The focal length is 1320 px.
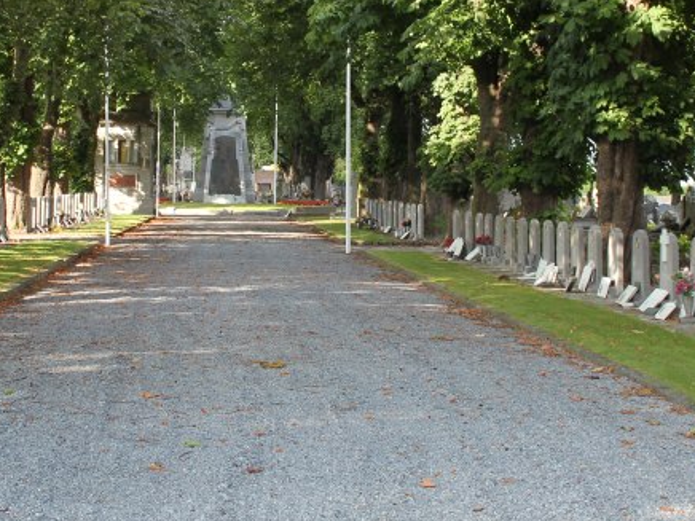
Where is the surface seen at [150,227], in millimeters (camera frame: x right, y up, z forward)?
(-8150, 1392, 54259)

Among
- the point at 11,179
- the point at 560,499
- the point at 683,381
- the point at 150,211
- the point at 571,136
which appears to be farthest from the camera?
the point at 150,211

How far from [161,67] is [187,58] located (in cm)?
83

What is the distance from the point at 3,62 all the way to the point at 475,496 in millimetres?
37040

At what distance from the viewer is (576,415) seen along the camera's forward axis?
10242 millimetres

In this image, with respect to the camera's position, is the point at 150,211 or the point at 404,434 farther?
the point at 150,211

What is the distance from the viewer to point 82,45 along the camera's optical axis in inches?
1332

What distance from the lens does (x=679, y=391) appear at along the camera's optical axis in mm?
11253

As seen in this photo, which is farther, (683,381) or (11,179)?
(11,179)

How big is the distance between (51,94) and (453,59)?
15586 mm

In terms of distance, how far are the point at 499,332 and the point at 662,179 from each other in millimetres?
7990

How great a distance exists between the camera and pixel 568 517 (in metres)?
6.90

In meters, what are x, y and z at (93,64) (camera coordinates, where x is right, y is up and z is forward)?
(-6.79, 5.23, 34.66)

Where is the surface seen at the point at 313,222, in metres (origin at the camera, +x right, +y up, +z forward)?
(-1.57, 1.75, 59.82)

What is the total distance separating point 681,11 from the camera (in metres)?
19.8

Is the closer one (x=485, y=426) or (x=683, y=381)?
(x=485, y=426)

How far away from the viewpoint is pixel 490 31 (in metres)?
26.7

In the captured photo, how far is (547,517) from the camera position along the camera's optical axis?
6900mm

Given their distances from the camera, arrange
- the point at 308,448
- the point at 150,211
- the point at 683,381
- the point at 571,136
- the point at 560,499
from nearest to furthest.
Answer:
the point at 560,499, the point at 308,448, the point at 683,381, the point at 571,136, the point at 150,211

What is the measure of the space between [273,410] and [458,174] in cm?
2426

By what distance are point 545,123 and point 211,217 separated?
44200 mm

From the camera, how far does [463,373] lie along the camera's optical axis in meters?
12.4

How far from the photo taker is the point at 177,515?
6.84m
